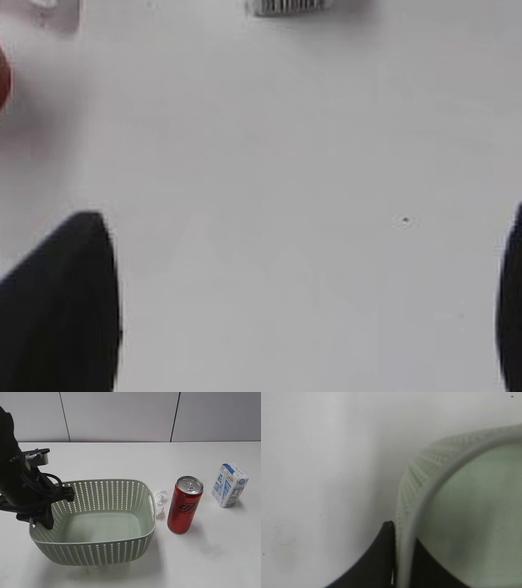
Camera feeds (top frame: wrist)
What depth does the camera see the spot at pixel 315,264 at?
A) 36.3 cm B) 19.2 cm C) 10.2 cm
A
Estimate the camera's range to the spot at pixel 163,54.
A) 41.0 cm B) 26.0 cm
A
Looking at this photo, what's the depth of the spot at pixel 190,314?
A) 35.6 cm B) 72.4 cm
A
is the spot at pixel 452,11 further away than 23 cm from cam
A) Yes B) No
A
